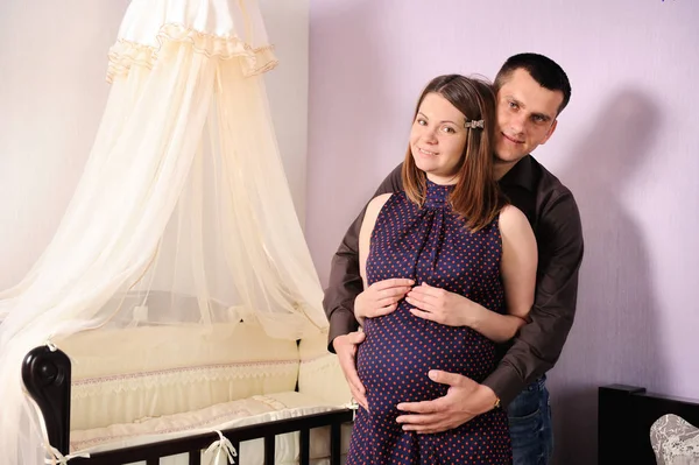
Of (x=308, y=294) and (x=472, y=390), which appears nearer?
(x=472, y=390)

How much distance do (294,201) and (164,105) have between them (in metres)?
1.23

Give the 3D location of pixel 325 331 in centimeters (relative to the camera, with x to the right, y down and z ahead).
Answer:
(-9, 36, 275)

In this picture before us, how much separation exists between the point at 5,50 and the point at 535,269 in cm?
217

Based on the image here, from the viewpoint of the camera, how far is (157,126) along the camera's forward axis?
7.48 feet

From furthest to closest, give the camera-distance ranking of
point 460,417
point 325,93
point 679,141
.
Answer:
point 325,93, point 679,141, point 460,417

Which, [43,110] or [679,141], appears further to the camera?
[43,110]

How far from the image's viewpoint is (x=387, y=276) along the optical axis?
161cm

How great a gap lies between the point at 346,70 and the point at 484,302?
1.94 meters

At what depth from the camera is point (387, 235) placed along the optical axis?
5.34 feet

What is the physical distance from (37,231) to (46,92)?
20.8 inches

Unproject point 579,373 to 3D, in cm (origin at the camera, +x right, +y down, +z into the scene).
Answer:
(69, 42, 225)

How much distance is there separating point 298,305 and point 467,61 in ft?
3.46

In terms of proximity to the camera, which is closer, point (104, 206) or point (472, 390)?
point (472, 390)

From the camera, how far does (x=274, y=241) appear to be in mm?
2602

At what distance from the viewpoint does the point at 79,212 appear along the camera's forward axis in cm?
224

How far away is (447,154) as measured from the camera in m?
1.60

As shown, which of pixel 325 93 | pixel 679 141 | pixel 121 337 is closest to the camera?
pixel 679 141

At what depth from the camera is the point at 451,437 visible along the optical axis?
153cm

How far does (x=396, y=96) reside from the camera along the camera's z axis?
2.96 metres

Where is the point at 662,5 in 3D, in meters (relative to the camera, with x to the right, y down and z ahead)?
(0.86, -0.62, 2.07)

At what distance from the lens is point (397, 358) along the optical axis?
1.53 meters

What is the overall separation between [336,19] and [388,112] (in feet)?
2.07
